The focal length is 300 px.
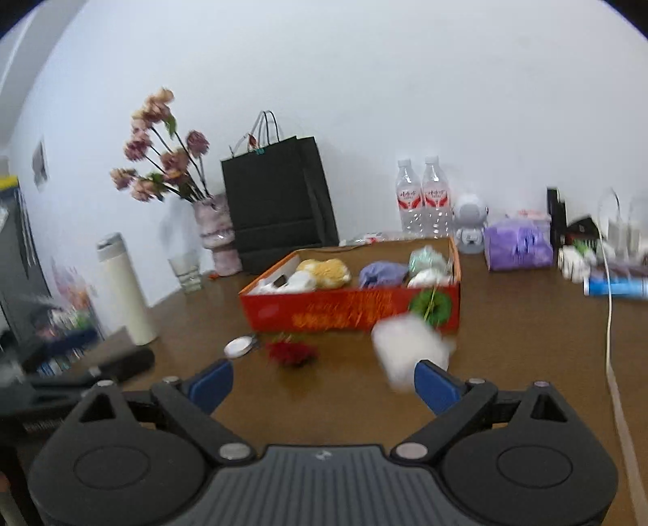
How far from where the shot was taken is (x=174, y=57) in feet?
2.32

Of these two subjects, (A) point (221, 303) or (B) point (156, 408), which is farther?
(A) point (221, 303)

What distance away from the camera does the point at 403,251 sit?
571 millimetres

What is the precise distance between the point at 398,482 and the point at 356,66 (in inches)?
31.81

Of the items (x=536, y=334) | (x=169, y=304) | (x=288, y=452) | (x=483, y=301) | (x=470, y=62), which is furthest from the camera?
(x=169, y=304)

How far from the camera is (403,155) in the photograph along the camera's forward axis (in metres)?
0.66

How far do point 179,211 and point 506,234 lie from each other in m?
1.01

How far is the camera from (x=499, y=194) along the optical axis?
2.010 feet

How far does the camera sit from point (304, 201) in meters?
0.68

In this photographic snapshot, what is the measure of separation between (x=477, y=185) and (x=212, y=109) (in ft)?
2.60

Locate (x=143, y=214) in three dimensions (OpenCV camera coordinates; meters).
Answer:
(-0.748, -0.318, 1.051)

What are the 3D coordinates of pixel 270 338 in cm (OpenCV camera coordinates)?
(-8.4, 7.4, 46.0)

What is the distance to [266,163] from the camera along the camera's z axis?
67.7 centimetres

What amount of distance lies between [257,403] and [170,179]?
63.0 centimetres

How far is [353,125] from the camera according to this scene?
66.7 centimetres

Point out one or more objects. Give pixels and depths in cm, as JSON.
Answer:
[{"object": "worktop", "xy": [527, 324], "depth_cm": 34.0}]

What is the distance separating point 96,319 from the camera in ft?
5.29

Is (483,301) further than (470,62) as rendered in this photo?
No
